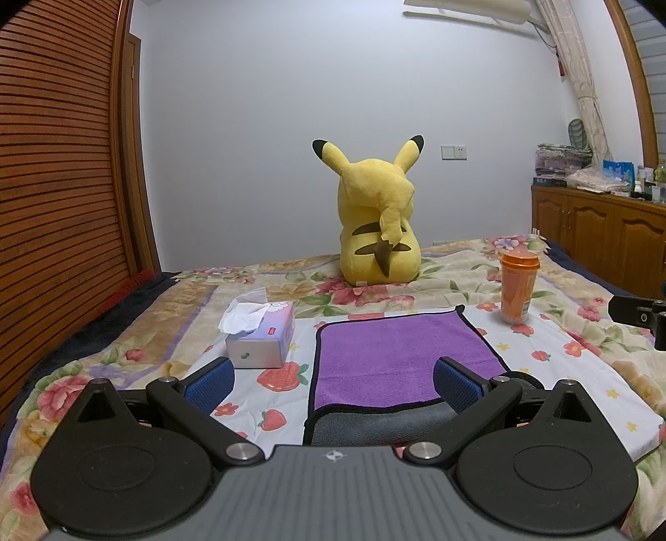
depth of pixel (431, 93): 1.58 meters
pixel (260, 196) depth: 1.78 meters
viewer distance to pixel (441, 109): 1.62 meters
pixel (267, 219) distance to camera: 1.83 meters
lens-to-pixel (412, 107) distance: 1.62 meters
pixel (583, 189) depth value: 1.25 meters
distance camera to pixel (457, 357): 0.46 meters
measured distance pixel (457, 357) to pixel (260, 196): 1.61 meters
